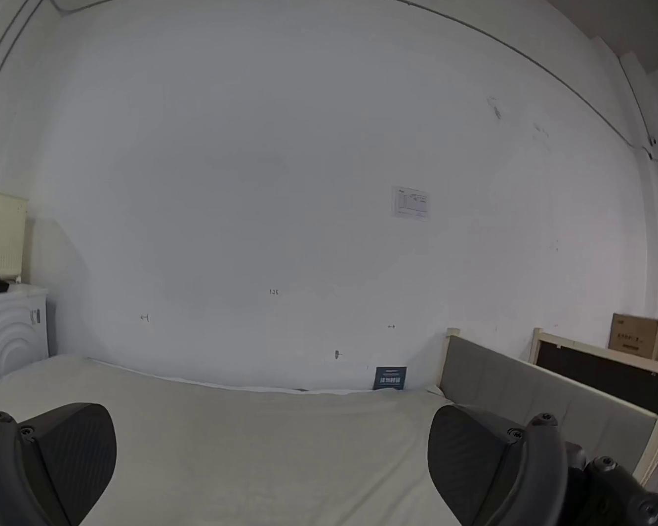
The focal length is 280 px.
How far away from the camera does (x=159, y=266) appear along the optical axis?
1.19 metres

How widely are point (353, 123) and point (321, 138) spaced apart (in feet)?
0.69

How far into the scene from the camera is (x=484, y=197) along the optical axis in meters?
1.56

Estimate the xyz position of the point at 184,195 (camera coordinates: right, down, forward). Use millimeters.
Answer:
(-698, -342, 1222)

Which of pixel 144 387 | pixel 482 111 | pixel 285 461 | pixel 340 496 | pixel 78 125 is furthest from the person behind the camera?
pixel 482 111

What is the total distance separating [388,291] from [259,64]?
143.5cm

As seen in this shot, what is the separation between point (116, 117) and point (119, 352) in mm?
1345

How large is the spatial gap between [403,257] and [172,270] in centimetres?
116.1

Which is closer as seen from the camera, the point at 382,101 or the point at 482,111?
the point at 382,101

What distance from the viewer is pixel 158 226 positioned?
46.96 inches

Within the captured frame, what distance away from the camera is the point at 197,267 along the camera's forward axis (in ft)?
4.04

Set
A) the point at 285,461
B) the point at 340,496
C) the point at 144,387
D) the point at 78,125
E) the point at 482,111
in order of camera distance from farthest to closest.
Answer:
the point at 482,111 > the point at 78,125 > the point at 144,387 > the point at 285,461 > the point at 340,496

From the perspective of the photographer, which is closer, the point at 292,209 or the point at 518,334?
the point at 292,209

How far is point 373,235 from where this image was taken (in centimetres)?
140.7

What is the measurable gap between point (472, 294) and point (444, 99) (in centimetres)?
120.0

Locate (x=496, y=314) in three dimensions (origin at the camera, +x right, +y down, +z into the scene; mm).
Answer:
(1063, 303, 1566)

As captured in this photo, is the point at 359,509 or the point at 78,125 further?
the point at 78,125

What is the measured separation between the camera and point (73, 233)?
1.08m

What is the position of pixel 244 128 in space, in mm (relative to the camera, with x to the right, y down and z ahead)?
(-408, -700, 1287)

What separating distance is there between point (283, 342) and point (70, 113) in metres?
1.94

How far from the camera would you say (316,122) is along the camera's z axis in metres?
1.36

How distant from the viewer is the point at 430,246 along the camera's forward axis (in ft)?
4.83

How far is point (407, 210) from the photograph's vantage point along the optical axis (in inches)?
57.06
